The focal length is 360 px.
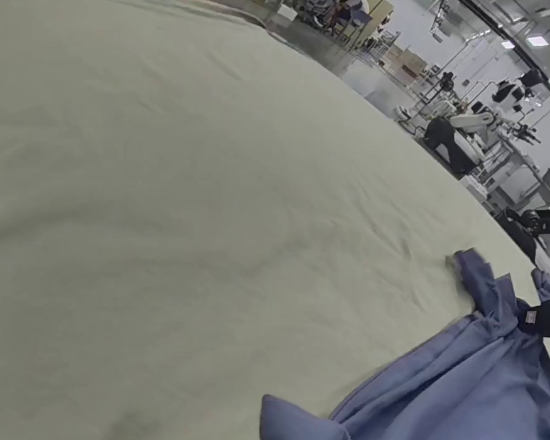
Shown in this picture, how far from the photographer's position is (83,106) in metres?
0.28

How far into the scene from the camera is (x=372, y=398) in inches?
7.59

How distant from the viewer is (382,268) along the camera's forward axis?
13.11 inches

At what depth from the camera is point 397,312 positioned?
292 mm

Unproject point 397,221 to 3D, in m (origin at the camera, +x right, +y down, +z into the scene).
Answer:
(0.155, -0.003, 0.441)

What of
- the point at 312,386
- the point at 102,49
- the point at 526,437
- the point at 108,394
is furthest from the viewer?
the point at 102,49

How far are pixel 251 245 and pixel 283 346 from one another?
0.263 feet

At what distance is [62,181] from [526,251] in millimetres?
2811

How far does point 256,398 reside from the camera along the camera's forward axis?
16.5 cm

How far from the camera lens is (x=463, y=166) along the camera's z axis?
3.67 m

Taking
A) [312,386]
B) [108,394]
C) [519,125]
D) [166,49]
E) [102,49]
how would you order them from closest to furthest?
[108,394]
[312,386]
[102,49]
[166,49]
[519,125]

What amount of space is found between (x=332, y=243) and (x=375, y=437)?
0.18 m

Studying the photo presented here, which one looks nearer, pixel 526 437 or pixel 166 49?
pixel 526 437

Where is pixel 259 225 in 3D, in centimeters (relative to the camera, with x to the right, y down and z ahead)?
(-1.2, 0.4, 27.7)

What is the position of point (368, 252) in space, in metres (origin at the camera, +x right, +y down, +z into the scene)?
(0.091, 0.030, 0.341)

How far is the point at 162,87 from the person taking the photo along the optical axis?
14.57 inches

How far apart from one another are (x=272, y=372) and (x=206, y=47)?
1.771 feet

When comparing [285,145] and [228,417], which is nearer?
[228,417]

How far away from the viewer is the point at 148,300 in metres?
0.18

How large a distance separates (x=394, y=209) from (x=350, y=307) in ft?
0.79

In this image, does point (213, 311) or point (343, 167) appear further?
point (343, 167)

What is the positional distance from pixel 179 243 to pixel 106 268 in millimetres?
52

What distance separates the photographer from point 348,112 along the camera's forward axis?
71.7 centimetres
